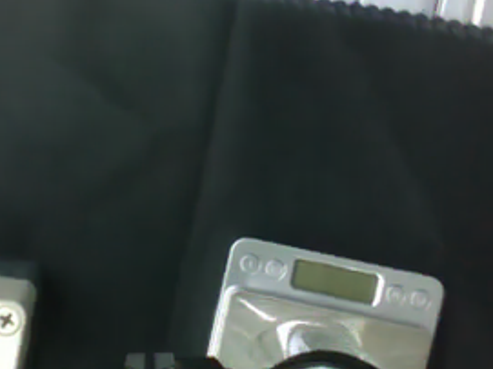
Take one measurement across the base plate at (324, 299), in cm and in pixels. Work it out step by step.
Actual size ≈ 10.5 cm
Edges: (218, 299), (431, 345)
Size in pixels = √((431 − 218)² + (345 − 299)²) = 218 px
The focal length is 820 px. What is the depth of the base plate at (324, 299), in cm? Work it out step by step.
Distance = focal length × actual size ÷ size in pixels = 820 × 10.5 ÷ 218 = 39.5 cm
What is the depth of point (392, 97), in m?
0.397
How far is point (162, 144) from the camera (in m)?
0.392
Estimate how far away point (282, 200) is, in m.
0.396
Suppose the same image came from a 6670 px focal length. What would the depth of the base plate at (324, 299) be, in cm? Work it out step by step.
Distance = focal length × actual size ÷ size in pixels = 6670 × 10.5 ÷ 218 = 321.3 cm
